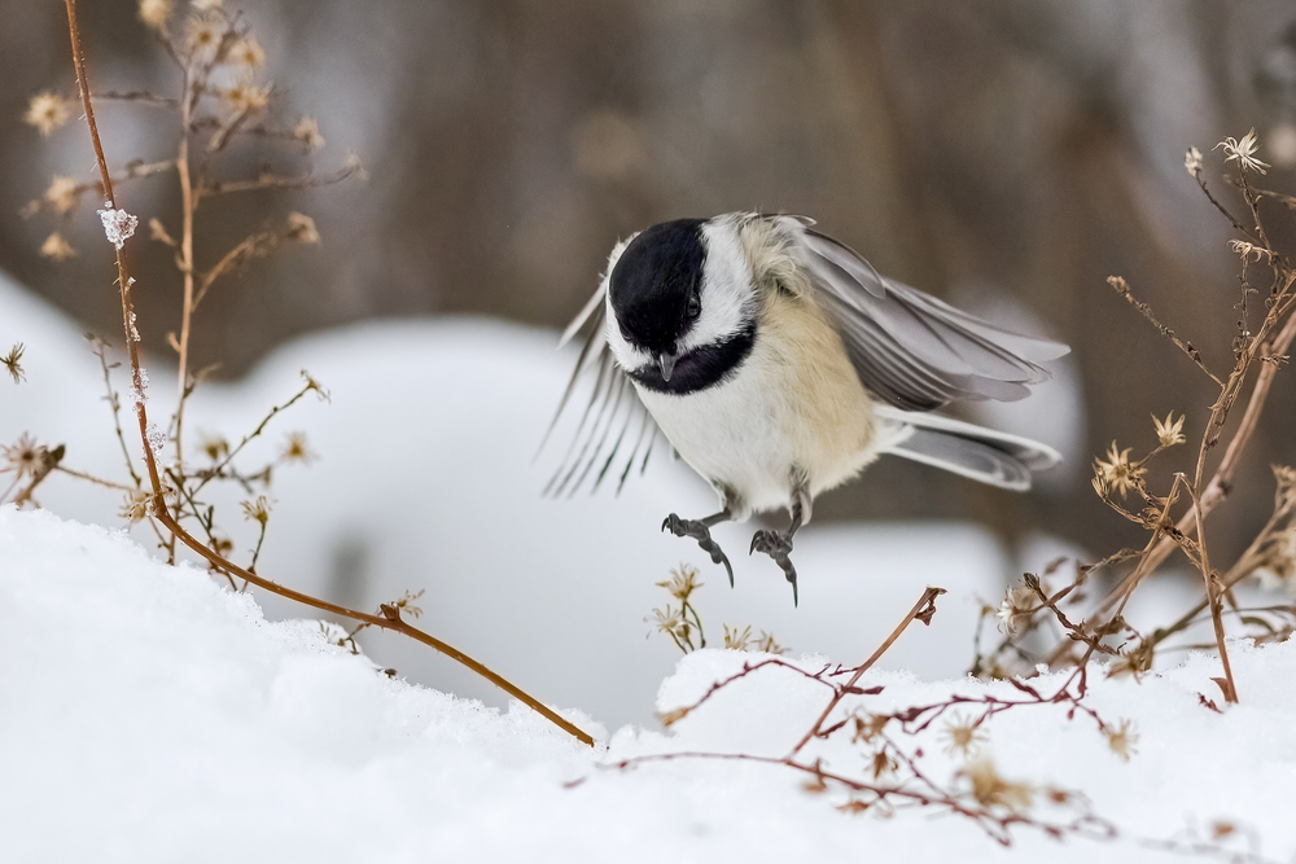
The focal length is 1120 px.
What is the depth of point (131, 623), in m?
0.14
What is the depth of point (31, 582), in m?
0.14
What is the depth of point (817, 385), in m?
0.20
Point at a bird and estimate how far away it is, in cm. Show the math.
Pixel: (783, 372)
Edges: (561, 341), (1043, 380)
Span in the image = √((1043 - 561)² + (380 - 341)²) = 484 px
Actual span ≈ 8.7 cm
Distance from the camera = focal length × actual span / span in the image = 1120 × 8.7 / 484 = 20.1 cm
